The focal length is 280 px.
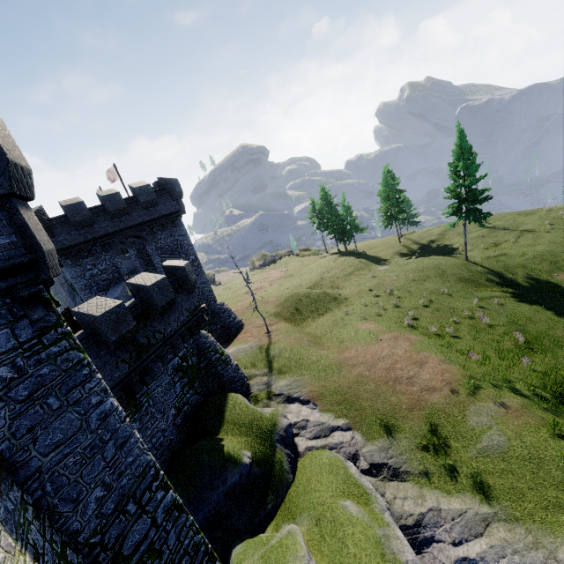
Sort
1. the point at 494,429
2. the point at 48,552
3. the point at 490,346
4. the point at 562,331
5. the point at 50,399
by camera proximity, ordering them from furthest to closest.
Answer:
1. the point at 562,331
2. the point at 490,346
3. the point at 494,429
4. the point at 50,399
5. the point at 48,552

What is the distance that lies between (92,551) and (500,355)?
72.9 ft

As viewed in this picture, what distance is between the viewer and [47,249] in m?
6.42

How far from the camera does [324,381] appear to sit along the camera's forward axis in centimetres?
1872

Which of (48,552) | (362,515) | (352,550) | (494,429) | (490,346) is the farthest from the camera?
(490,346)

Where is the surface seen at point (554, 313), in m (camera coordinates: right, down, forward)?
(22.59, 2.59, 23.36)

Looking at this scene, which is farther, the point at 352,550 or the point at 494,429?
the point at 494,429

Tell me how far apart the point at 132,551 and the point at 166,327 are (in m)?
9.81

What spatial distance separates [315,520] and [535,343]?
1963 cm

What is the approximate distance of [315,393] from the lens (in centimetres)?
1802

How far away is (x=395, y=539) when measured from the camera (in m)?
9.28

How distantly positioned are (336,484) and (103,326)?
1183cm

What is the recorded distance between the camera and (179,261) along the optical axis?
709 inches

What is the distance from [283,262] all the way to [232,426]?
169 ft

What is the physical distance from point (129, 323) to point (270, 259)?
6285cm

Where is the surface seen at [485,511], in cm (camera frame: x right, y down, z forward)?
(757, 856, 1052)

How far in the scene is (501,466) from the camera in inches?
445

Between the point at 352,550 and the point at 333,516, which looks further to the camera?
the point at 333,516

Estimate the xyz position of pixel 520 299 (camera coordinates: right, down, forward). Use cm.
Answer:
(2222, 160, 2628)

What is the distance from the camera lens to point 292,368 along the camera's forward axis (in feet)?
67.9

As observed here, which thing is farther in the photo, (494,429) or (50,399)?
(494,429)

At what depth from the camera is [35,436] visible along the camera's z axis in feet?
19.7

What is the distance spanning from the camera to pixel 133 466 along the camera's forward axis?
7.80 m
